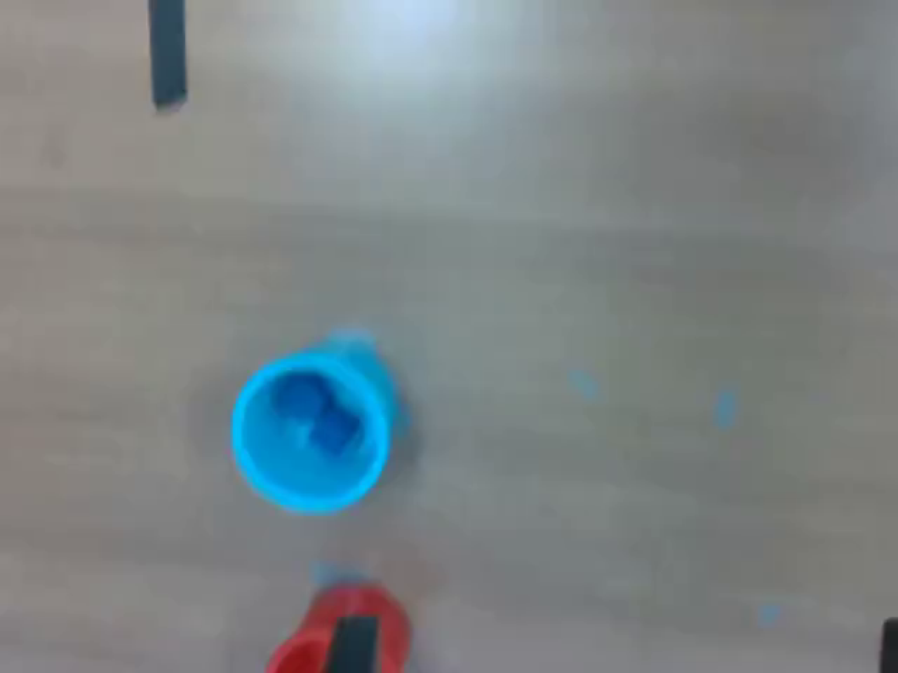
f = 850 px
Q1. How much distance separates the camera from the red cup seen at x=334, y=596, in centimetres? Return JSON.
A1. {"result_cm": 62}

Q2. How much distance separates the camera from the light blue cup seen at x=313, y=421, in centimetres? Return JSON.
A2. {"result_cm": 59}

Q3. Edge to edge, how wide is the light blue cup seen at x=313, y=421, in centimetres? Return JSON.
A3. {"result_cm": 11}

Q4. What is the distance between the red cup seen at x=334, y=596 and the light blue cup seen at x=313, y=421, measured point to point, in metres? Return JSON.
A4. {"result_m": 0.13}

